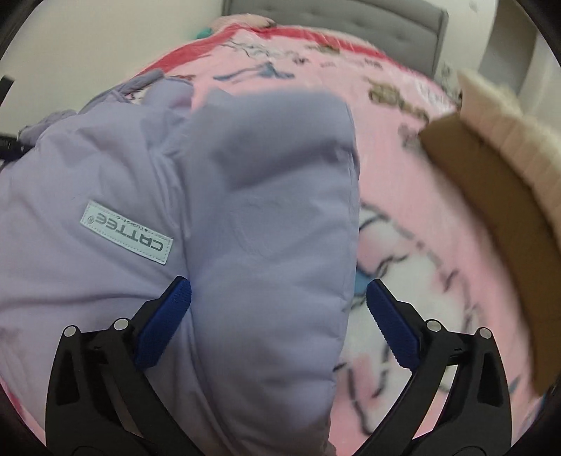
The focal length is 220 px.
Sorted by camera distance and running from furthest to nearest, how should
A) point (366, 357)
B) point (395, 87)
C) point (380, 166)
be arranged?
point (395, 87) → point (380, 166) → point (366, 357)

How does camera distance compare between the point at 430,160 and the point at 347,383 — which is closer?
the point at 347,383

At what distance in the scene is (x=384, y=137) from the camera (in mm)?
300

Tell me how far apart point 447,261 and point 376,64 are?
861mm

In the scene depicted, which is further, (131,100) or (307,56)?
(307,56)

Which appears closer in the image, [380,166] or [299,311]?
[299,311]

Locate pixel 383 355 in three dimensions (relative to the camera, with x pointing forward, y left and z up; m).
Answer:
(0.130, -0.079, -0.099)

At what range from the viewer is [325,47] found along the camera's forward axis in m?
0.708

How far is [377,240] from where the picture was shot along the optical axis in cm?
19.3

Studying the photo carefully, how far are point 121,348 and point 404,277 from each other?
0.208 meters

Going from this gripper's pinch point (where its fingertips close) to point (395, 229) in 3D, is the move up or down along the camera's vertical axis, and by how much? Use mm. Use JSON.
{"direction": "up", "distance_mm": 33}

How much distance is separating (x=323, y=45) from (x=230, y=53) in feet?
1.651

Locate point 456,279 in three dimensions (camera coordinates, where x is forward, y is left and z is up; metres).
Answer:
(0.174, -0.193, -0.059)

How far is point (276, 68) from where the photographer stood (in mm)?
421

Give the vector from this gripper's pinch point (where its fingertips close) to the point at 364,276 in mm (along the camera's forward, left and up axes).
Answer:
(40, -70, -6)

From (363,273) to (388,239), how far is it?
0.051 meters

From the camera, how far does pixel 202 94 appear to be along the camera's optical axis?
312mm

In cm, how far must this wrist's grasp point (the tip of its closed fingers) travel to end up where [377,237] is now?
11.7

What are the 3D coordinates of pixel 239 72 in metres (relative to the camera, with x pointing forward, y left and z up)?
(0.386, 0.091, 0.342)

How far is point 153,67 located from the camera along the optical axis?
0.435 meters

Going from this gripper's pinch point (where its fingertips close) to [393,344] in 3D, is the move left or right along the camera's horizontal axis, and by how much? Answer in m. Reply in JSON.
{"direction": "right", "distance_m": 0.049}

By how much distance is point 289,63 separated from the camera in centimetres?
46.8

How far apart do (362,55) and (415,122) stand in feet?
2.173

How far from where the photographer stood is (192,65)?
434mm

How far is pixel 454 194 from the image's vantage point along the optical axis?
0.252 meters

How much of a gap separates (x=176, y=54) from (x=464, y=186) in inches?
34.08

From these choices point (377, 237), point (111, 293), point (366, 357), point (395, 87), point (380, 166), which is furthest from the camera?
point (395, 87)
